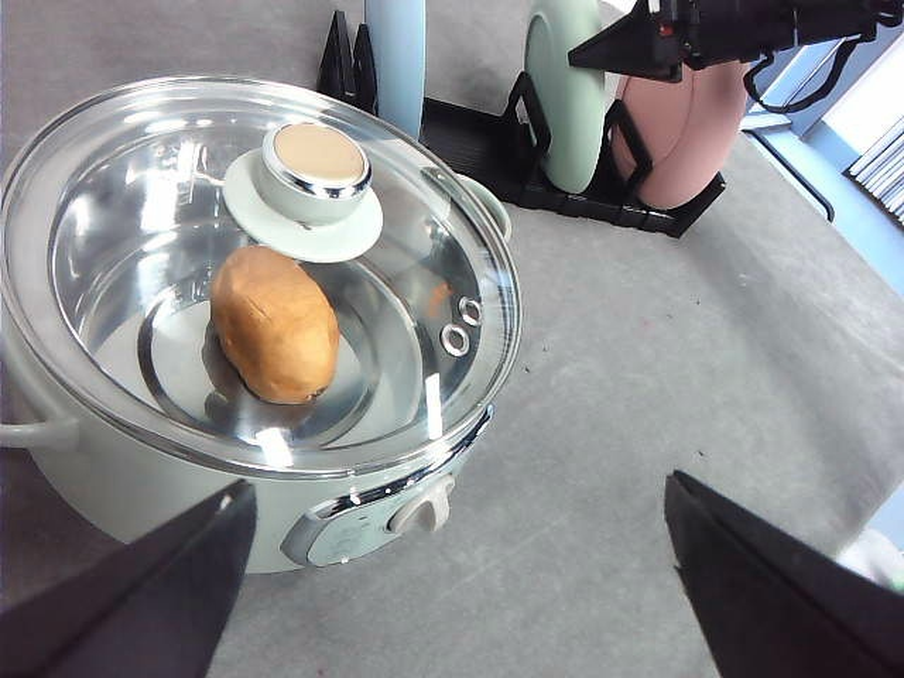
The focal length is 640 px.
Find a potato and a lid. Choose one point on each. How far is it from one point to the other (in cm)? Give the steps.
Potato: pixel (271, 314), depth: about 33.1 cm
Lid: pixel (120, 229), depth: about 33.9 cm
Gap across the image: about 9.3 cm
Depth gap = 33.9 - 33.1 = 0.8 cm
Distance = sqrt(gap across the image^2 + depth gap^2) = sqrt(9.3^2 + 0.8^2) = 9.3 cm
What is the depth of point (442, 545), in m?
0.405
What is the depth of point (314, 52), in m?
0.662
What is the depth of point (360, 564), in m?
0.378
